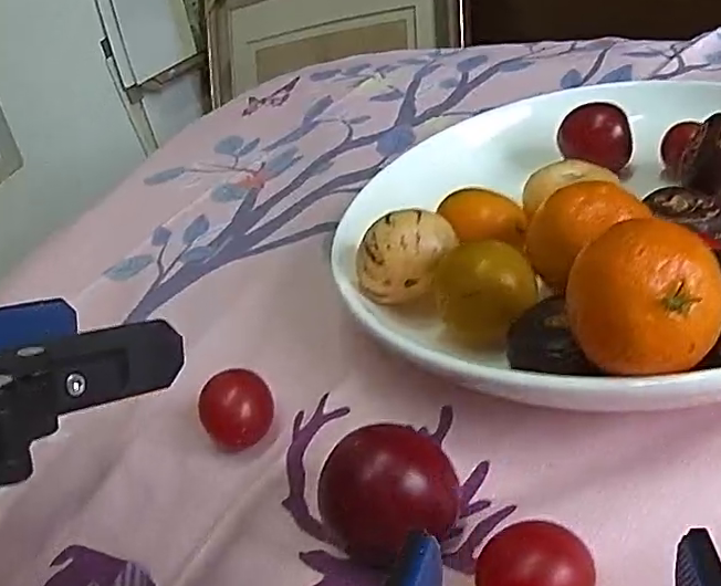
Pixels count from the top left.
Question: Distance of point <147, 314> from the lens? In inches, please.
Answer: 14.8in

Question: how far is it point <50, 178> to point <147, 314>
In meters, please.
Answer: 1.121m

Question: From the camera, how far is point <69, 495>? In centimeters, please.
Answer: 27.3cm

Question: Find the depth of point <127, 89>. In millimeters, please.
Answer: 1423mm

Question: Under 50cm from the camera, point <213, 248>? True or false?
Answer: true

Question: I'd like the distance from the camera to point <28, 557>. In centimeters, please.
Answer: 25.1cm

